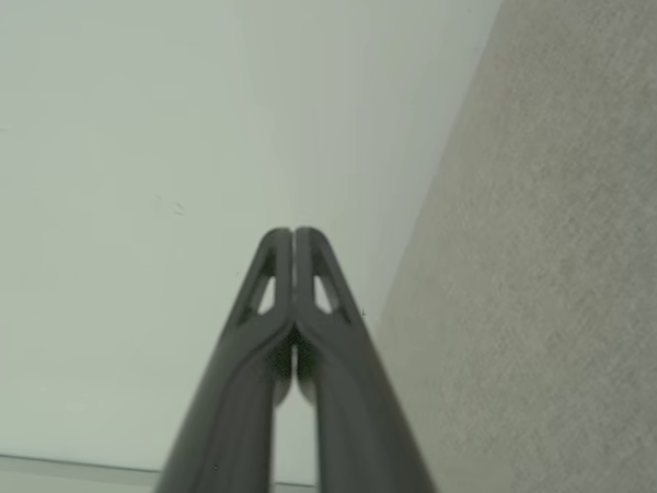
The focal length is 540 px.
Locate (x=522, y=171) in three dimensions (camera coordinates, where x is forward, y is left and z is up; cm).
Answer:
(29.0, -10.3, 4.0)

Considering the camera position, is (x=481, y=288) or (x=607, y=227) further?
(x=481, y=288)

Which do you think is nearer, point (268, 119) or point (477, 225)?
point (477, 225)

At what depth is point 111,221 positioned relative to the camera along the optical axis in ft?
2.066

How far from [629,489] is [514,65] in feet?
0.749

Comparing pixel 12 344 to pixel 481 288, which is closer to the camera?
pixel 481 288

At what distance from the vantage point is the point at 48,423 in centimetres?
84.0

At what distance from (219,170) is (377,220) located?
21.3cm

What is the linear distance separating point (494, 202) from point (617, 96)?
0.108 m

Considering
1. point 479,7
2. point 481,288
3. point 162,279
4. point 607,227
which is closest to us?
point 607,227

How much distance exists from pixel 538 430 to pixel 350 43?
0.440m

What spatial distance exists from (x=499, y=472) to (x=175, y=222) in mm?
471

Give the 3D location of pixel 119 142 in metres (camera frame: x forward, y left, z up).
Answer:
(0.591, 0.238, 0.118)

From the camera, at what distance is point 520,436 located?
264 mm

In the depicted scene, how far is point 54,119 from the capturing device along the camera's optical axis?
561 mm

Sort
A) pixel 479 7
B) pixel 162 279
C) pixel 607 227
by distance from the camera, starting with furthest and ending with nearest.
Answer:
pixel 162 279 → pixel 479 7 → pixel 607 227

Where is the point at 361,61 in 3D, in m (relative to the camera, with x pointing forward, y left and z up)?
(0.577, -0.036, 0.202)

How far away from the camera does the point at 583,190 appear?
23.6 cm

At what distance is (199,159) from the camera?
0.617 m

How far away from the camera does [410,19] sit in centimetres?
55.1

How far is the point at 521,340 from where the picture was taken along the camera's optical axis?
0.273 meters

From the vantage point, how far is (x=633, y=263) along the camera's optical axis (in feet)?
0.665

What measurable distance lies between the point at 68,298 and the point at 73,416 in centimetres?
24.2
